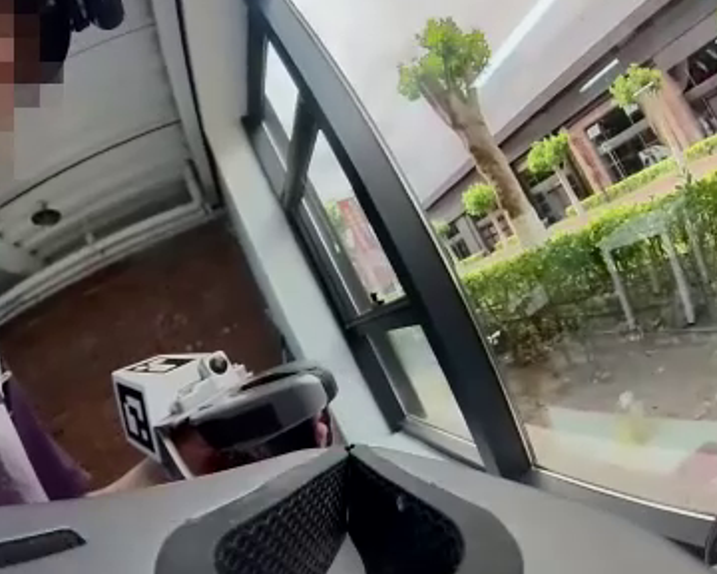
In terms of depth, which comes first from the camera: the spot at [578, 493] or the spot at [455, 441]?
spot at [578, 493]
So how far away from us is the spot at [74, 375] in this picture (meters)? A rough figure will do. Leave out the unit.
1.8
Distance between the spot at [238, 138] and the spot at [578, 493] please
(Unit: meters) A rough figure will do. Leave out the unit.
2.2
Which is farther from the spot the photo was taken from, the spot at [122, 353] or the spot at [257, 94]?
spot at [122, 353]
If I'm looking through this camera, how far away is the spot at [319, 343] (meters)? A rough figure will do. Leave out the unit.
1.5
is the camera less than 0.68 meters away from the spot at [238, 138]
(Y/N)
N.
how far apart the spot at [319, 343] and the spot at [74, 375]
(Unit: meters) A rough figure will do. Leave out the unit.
2.1
